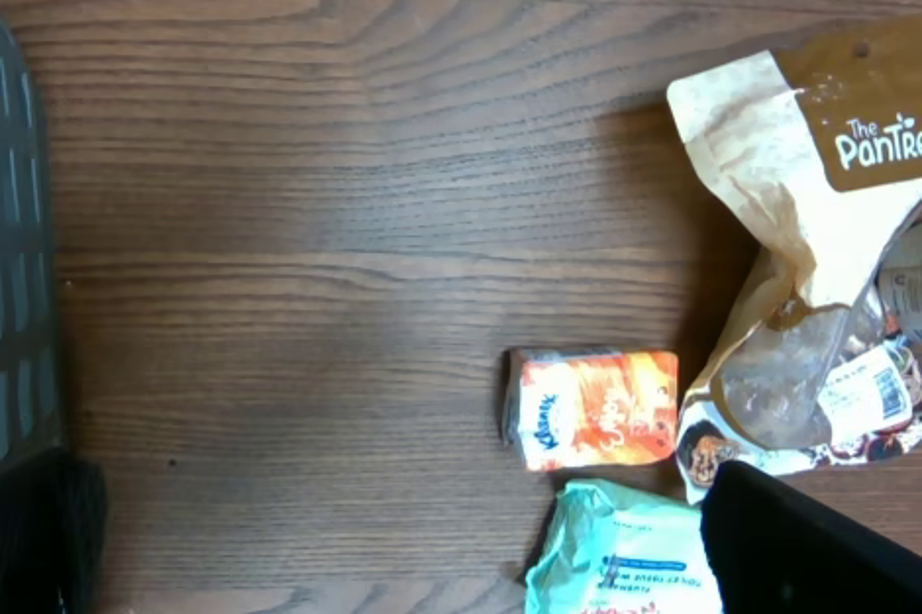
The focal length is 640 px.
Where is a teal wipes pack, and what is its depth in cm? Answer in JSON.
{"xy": [620, 565], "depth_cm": 29.4}
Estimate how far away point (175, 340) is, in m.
0.296
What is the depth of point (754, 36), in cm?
31.9
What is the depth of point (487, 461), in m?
0.314
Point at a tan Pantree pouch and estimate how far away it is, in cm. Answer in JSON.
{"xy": [824, 124], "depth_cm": 24.7}
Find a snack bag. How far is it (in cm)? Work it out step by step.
Position in the image: (589, 399)
Edges: (505, 409), (675, 409)
Size in the image = 675 - 505 = 170 px
Real size ≈ 7.9 cm
Depth = focal length × real size / size in the image = 640 × 7.9 / 170 = 29.7 cm
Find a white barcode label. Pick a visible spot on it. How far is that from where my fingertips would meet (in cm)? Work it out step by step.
Where the fingertips would meet: at (392, 488), depth ≈ 9.5 cm
White barcode label: at (864, 401), depth ≈ 30.3 cm
Ahead = object depth - fingertip depth = 30.3 - 9.5 = 20.8 cm
Right of the fingertips ≈ 22.5 cm
Down from the fingertips ≈ 3.3 cm
Distance = √(ahead² + right² + down²) = √(20.8² + 22.5² + 3.3²) = 30.8 cm
